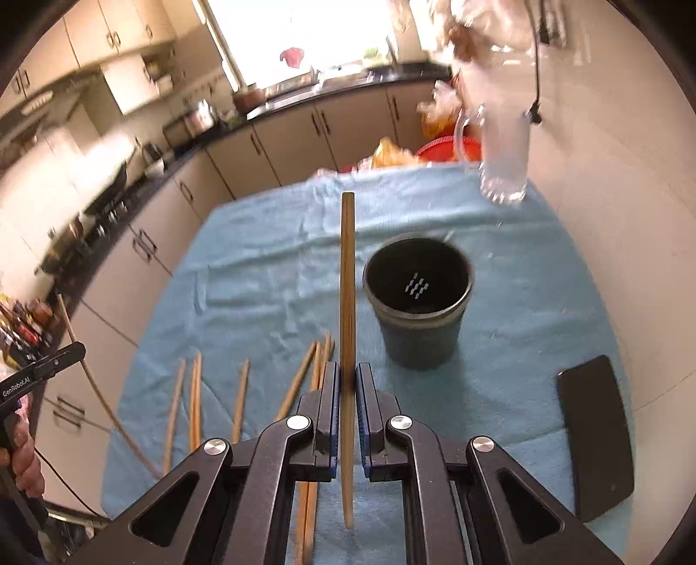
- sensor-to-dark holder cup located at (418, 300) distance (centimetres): 25.2
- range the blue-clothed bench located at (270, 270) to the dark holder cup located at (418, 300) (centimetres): 22.8
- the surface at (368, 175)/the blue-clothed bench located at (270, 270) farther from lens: surface at (368, 175)
